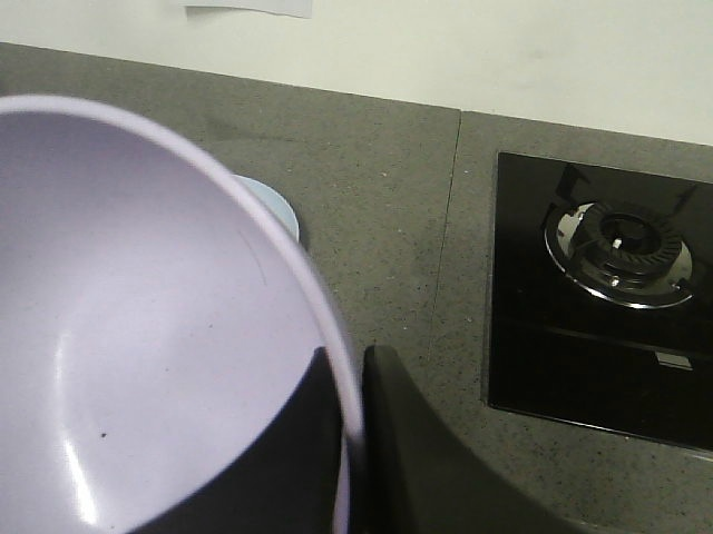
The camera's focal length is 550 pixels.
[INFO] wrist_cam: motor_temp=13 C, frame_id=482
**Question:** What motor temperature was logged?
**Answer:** 13 C

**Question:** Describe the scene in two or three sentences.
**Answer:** A pale lavender, round, bowl-like dish fills the lower left, very close to the camera, with dark gripper fingers at its rim. Behind it is a speckled grey-green countertop with part of a pale blue round item showing. A black gas stove with a burner is set into the counter on the right, and a white wall runs along the back.

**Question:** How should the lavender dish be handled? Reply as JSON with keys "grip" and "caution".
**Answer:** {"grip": "hold it firmly by the rim", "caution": "keep it level and clear of the stove burner"}

**Question:** depth from camera for the point at x=57, y=438
I need it in cm. Leave out the unit.
**Answer:** 16.0

**Question:** whats closer to the camera the bowl at pixel x=134, y=312 or the stove at pixel x=618, y=239
**Answer:** bowl

